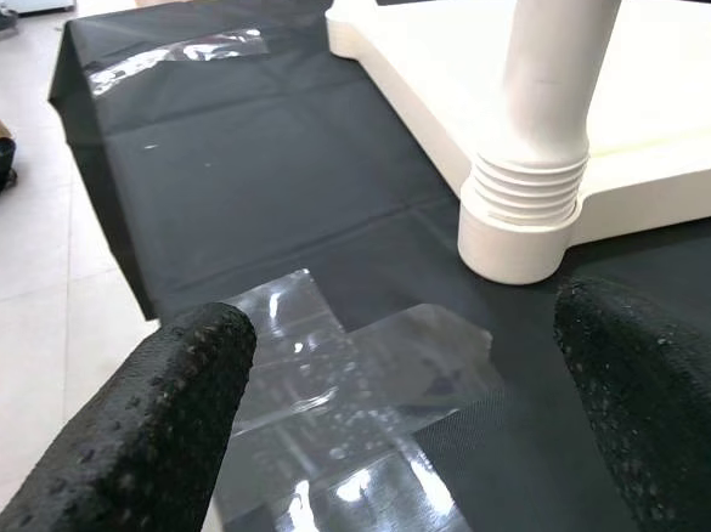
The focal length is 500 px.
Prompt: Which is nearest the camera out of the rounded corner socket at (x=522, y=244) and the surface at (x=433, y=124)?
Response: the rounded corner socket at (x=522, y=244)

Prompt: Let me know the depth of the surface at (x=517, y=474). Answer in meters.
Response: 0.190 meters

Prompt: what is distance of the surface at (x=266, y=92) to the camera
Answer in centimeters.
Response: 43.0 centimeters

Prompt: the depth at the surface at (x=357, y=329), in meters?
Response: 0.245 meters

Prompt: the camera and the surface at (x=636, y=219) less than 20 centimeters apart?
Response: nope

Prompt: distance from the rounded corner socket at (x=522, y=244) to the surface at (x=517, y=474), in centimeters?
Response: 10.5 centimeters

